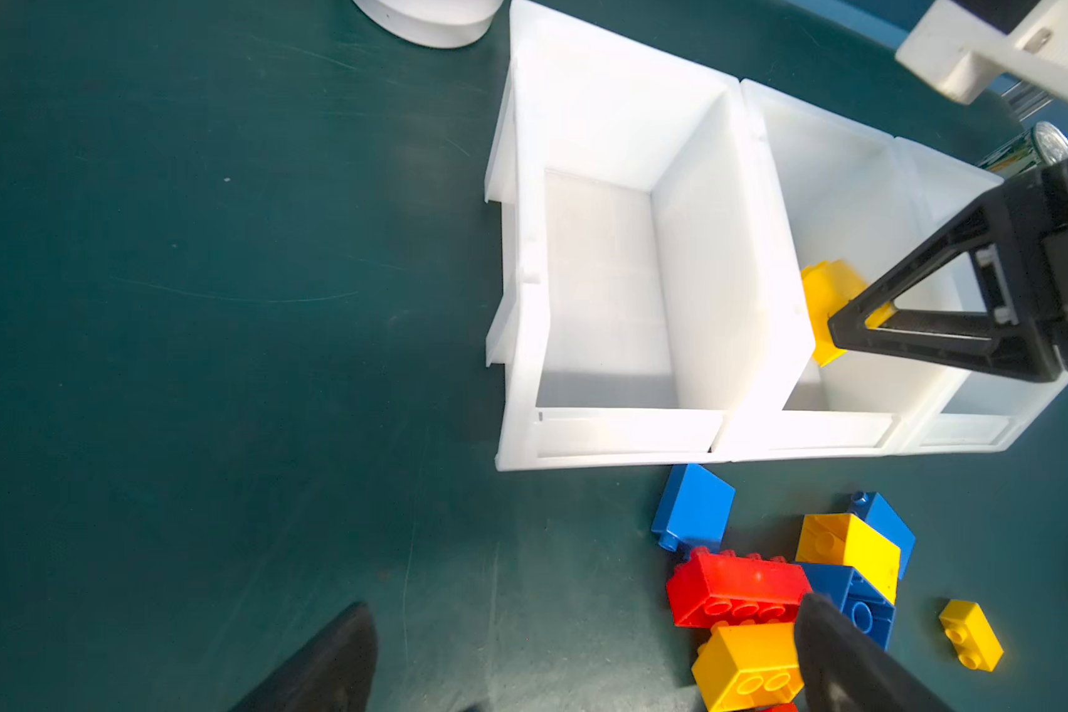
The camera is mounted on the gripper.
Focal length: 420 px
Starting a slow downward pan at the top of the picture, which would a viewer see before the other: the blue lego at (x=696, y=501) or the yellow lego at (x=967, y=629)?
The blue lego
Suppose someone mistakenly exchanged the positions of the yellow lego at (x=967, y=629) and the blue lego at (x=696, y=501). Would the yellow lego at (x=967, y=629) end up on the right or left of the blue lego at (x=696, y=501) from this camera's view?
Left
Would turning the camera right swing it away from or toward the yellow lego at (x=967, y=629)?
Toward
